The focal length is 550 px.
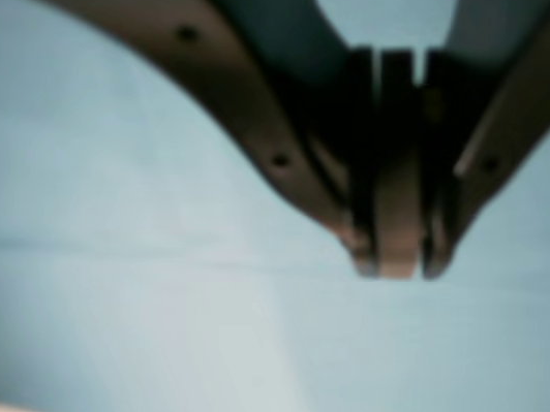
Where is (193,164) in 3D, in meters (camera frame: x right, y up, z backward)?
(-0.052, 0.027, -0.374)

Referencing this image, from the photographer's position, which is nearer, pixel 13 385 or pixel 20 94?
pixel 20 94

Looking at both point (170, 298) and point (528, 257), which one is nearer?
point (528, 257)

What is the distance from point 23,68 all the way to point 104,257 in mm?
151

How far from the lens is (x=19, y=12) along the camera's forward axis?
378mm

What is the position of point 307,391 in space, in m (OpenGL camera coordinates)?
(0.026, -0.147, -0.443)

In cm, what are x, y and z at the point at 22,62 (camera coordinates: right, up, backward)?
(-16.0, 9.4, -40.1)

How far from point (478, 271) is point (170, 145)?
0.694ft

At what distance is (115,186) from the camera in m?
0.422

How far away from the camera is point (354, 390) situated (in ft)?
1.367

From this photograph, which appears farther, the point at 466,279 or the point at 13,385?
the point at 13,385

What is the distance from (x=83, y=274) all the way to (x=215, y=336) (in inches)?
4.86

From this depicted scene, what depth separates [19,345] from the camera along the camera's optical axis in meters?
0.618

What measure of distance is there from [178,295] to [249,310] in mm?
64

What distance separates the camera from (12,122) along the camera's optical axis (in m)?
0.437

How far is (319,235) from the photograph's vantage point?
0.352 metres

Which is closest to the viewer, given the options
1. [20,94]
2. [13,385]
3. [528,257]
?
[528,257]

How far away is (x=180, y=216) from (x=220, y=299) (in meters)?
0.074

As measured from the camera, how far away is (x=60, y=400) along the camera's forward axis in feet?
2.111

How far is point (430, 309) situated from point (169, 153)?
7.80 inches

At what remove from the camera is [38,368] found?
62.7cm

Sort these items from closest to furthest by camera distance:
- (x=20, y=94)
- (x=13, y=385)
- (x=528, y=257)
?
(x=528, y=257), (x=20, y=94), (x=13, y=385)

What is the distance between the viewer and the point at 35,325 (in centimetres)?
58.1
